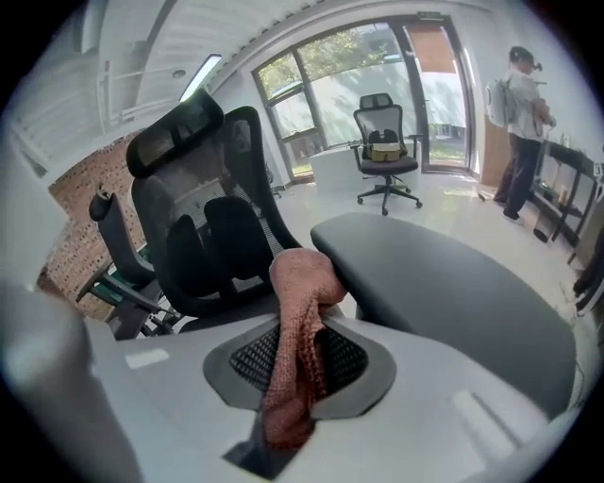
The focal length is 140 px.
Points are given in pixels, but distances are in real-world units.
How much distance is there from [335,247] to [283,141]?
10.898ft

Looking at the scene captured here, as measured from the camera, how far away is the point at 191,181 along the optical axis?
1.046ft

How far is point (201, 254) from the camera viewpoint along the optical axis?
33.7 centimetres

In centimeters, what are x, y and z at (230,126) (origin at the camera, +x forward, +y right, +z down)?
(31.3, -20.8, -33.3)

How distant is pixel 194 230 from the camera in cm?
32.9

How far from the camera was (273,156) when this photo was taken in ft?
8.418

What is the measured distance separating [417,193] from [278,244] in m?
1.803

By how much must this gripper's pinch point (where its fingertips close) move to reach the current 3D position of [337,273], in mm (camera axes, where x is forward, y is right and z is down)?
(13, 36, -27)

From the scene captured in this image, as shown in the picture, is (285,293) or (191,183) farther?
(191,183)

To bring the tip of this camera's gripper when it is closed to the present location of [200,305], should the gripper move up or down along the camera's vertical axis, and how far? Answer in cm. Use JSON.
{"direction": "down", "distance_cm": 13.8}

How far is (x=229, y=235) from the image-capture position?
342 millimetres

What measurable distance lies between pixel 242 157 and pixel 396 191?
147.4 cm

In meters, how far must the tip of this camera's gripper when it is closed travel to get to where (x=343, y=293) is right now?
0.041

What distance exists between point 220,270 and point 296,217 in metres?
1.417

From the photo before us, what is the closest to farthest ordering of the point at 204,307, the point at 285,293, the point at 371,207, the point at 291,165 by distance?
the point at 285,293 < the point at 204,307 < the point at 371,207 < the point at 291,165

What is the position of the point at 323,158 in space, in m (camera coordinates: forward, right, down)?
(1.774, 0.266, -1.169)

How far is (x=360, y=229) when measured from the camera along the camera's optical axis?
13.0 centimetres

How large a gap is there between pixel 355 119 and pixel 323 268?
6.208 ft

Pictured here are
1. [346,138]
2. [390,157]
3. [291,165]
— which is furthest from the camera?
[291,165]

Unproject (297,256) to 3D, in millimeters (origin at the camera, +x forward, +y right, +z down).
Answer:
(110, -5, 10)

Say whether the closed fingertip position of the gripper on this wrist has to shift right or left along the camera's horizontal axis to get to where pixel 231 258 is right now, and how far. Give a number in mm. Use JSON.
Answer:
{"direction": "left", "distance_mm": 184}

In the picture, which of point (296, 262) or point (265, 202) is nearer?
point (296, 262)

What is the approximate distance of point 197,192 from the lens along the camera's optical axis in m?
0.324

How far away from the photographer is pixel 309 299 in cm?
9.0

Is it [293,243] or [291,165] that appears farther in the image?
[291,165]

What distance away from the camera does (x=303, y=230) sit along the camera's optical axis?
4.634 feet

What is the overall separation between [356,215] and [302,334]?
137mm
